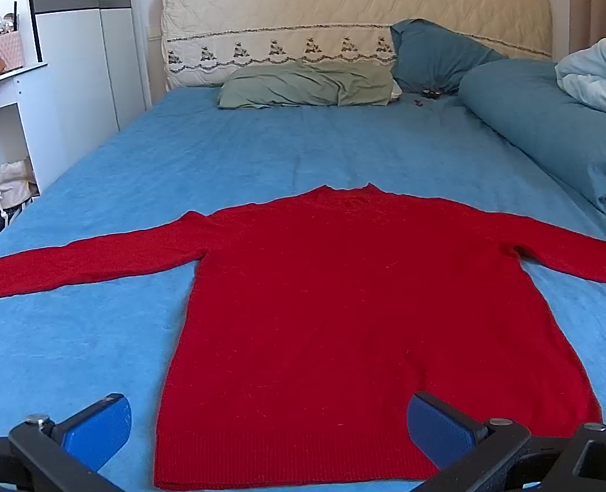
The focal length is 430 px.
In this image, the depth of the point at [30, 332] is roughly 12.4 inches.
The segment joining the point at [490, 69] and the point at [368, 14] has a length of 28.1 inches.
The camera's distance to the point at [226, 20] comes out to 67.8 inches.
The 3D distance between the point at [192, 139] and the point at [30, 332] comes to 34.8 inches.
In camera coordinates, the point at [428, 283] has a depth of 13.9 inches.
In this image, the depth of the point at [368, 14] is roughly 67.1 inches.
